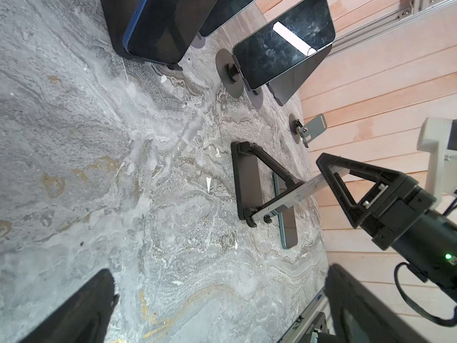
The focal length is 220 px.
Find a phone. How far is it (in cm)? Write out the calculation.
Position in the image: (301, 32)
Edges: (273, 20), (300, 62)
Size in pixels = sqrt((300 - 273)^2 + (62 - 20)^2) = 50 px
True size ≈ 7.1 cm
Depth = focal length * true size / size in pixels = 220 * 7.1 / 50 = 31.2 cm
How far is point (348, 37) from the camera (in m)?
0.769
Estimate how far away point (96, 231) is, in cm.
16.9
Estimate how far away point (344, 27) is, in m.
0.749
